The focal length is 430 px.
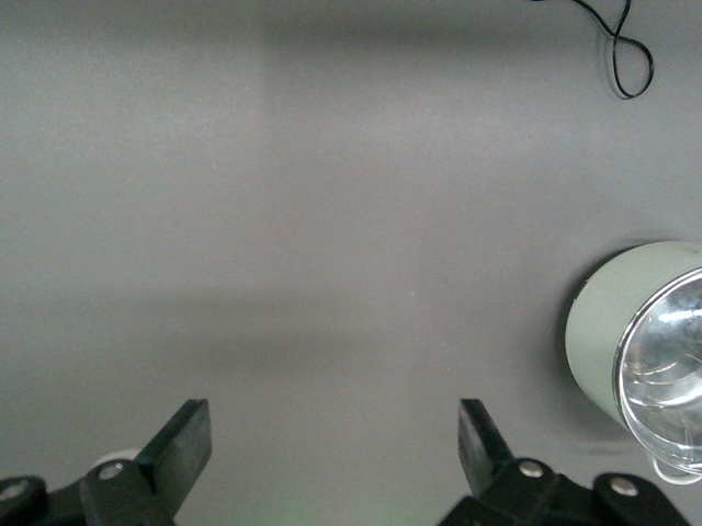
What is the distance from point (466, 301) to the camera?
575 mm

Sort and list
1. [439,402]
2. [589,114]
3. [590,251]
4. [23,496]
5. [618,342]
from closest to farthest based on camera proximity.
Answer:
[23,496] < [618,342] < [589,114] < [590,251] < [439,402]

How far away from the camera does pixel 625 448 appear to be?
0.616 m

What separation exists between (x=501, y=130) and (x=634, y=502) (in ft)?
1.668

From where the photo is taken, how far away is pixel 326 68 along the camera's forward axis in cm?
52.0

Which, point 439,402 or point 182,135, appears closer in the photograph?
point 182,135

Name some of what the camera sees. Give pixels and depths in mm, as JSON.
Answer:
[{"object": "pot", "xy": [642, 351], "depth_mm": 554}]

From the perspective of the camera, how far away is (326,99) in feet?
1.727

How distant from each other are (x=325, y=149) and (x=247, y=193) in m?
0.116

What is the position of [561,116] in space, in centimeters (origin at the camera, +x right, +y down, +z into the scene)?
(25.9, -18.5, 52.7)

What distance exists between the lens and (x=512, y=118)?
0.528m

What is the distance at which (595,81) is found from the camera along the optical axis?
20.41 inches

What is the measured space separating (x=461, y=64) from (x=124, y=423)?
67.7 centimetres

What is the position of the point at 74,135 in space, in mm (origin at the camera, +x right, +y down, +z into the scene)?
(-359, -166, 539)

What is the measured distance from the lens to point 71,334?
0.591 metres

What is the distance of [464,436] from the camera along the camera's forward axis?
0.463ft

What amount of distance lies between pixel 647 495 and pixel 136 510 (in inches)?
4.26

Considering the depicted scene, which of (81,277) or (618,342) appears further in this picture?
(81,277)
